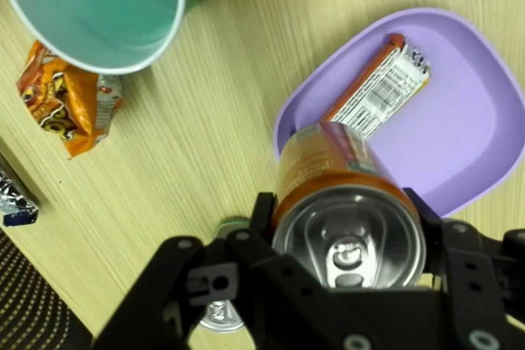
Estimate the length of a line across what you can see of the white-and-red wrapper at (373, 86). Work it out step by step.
Actual size ≈ 4.1 cm
Opposite edges: (359, 74), (399, 108)
Size in pixels = √((399 - 359)² + (108 - 74)²) = 52 px
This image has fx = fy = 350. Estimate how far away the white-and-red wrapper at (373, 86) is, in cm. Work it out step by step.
Distance = focal length × actual size / size in pixels = 350 × 4.1 / 52 = 27.6 cm
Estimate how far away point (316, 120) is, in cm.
32.1
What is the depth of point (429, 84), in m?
0.297
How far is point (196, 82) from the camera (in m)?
0.316
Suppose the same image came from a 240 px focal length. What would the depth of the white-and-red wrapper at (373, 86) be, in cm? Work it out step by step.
Distance = focal length × actual size / size in pixels = 240 × 4.1 / 52 = 18.9 cm
